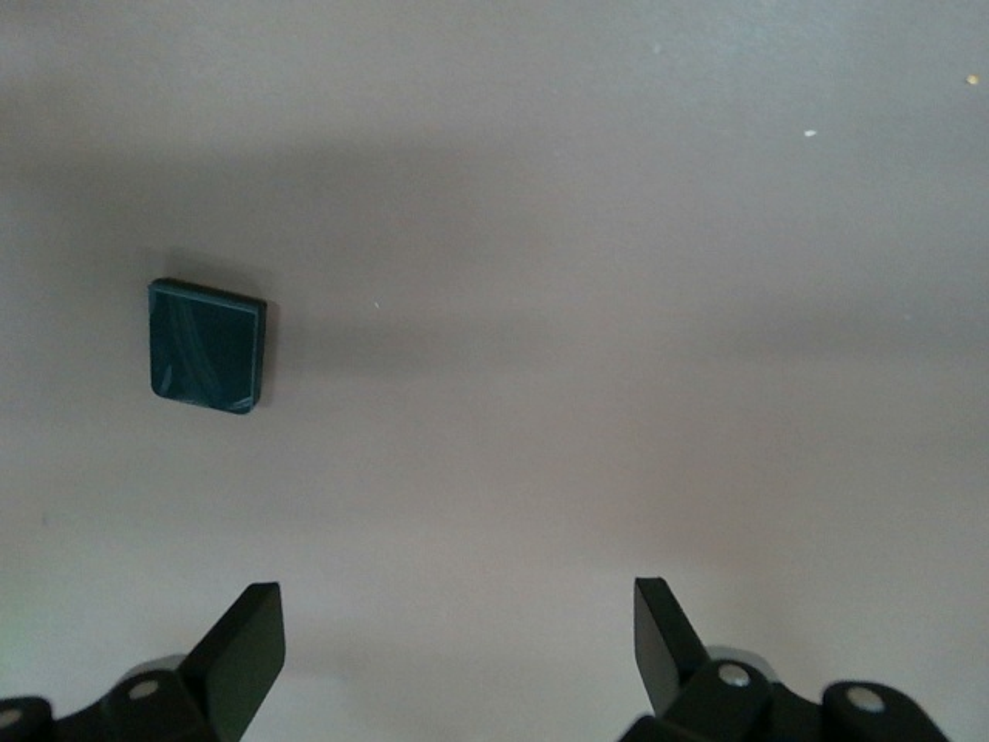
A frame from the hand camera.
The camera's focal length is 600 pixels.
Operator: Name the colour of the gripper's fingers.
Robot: Black
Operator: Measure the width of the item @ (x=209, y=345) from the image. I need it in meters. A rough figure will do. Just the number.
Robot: 0.08
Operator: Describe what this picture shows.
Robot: A small, dark teal, roughly square object with rounded corners lies on a plain greyish surface with a few tiny specks, while two black gripper fingers reach in from the bottom edge.
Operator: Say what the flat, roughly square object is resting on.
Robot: The flat, roughly square object is on a plain, pale grey surface.
